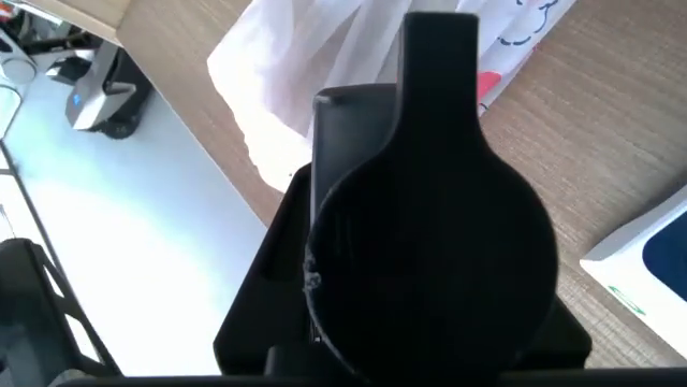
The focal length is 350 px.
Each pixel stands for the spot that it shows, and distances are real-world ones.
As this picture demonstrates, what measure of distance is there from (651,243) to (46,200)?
2.398m

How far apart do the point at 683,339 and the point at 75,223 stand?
2118 mm

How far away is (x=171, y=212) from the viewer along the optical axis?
4.649 feet

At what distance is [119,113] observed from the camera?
1481mm

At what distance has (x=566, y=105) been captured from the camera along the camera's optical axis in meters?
0.214

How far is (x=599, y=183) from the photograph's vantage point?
20.0cm

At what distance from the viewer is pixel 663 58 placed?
0.196m

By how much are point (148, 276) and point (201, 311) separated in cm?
31.8

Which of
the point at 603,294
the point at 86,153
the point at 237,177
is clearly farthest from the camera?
the point at 86,153

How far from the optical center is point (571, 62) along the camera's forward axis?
0.216 metres

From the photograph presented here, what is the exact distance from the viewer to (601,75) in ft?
0.683

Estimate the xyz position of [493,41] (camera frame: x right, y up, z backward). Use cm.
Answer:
(7.8, 7.7, -17.8)

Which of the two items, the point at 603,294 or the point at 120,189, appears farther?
the point at 120,189

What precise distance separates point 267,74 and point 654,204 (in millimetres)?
259

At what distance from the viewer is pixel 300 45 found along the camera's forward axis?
0.293 metres

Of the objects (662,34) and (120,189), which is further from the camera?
(120,189)

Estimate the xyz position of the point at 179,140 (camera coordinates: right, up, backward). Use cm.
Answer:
(-66.1, 21.1, -143.1)

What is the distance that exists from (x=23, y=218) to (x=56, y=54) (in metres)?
0.988

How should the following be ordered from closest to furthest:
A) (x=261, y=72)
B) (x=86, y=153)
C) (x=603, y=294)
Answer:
(x=603, y=294)
(x=261, y=72)
(x=86, y=153)

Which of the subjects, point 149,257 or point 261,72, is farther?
point 149,257

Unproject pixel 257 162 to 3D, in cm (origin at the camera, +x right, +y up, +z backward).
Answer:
(-6.8, 2.3, -28.2)

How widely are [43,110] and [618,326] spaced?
8.747ft

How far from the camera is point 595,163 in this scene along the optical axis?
20.3 cm
